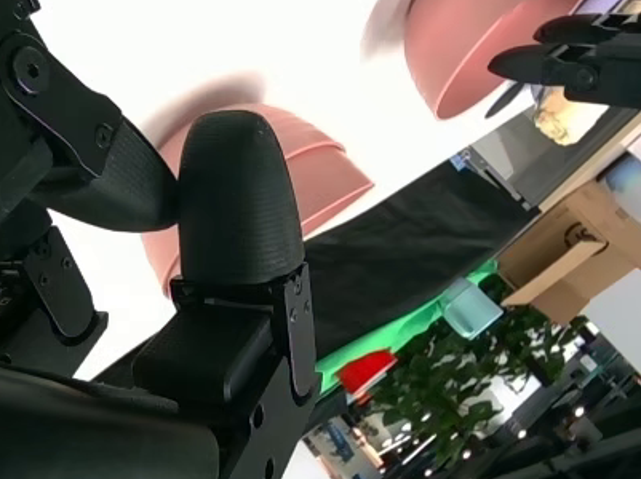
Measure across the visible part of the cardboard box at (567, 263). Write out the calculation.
Real span: about 42.6 cm
Edges: (513, 306), (628, 217)
Span in the image = sqrt((628 - 513)^2 + (306 - 217)^2) = 145 px
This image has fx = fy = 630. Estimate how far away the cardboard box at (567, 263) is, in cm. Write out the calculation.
Distance from the camera = focal length * real span / span in the image = 630 * 42.6 / 145 = 185.1 cm
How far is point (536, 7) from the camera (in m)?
0.392
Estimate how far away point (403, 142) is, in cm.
62.0
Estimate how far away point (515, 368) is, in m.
3.660
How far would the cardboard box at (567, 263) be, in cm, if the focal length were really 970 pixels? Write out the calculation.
Distance from the camera = focal length * real span / span in the image = 970 * 42.6 / 145 = 285.0 cm
